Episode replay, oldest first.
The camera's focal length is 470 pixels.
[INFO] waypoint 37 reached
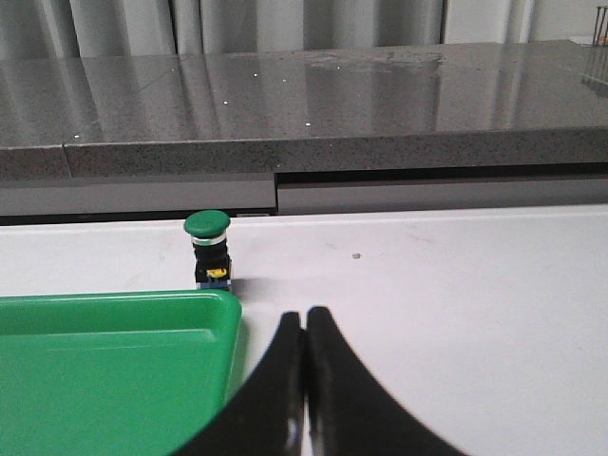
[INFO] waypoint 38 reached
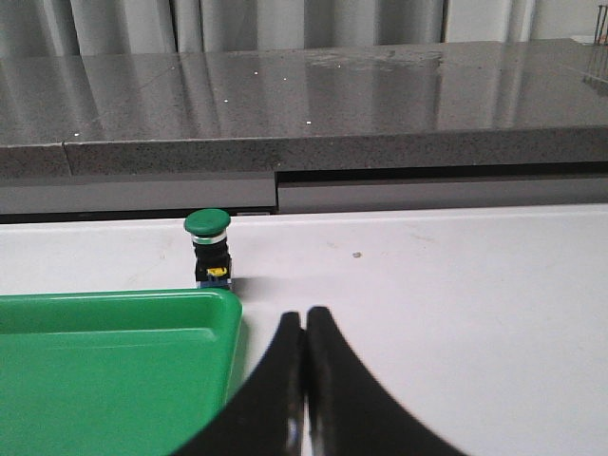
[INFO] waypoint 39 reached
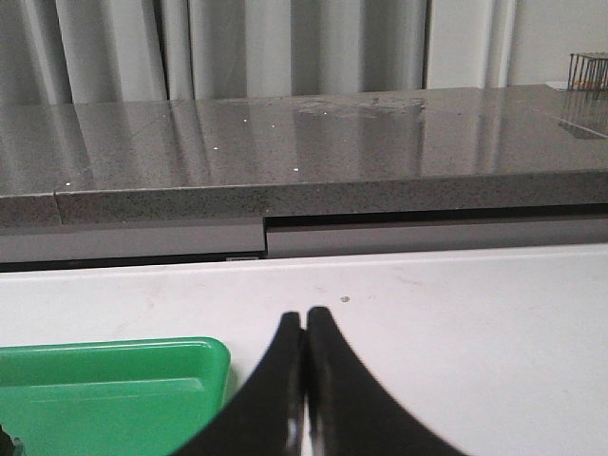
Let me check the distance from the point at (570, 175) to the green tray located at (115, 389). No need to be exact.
20 in
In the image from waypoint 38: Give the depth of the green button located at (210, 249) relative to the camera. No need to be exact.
15 in
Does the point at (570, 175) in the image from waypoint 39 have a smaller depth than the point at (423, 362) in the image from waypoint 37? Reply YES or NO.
NO
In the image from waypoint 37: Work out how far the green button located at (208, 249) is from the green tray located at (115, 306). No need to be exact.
3 in
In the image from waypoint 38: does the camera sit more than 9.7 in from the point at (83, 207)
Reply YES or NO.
YES
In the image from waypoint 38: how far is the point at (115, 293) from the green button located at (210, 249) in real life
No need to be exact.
3 in
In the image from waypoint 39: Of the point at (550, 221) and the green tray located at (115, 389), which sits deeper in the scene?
the point at (550, 221)
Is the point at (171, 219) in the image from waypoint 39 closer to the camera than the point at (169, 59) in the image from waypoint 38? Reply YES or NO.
YES
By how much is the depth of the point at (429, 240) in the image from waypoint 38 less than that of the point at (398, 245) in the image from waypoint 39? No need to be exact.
3 in
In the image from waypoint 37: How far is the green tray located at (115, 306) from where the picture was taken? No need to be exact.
15 in
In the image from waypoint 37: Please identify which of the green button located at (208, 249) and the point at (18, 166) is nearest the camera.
the green button located at (208, 249)
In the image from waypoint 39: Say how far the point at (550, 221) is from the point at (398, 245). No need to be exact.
7 in
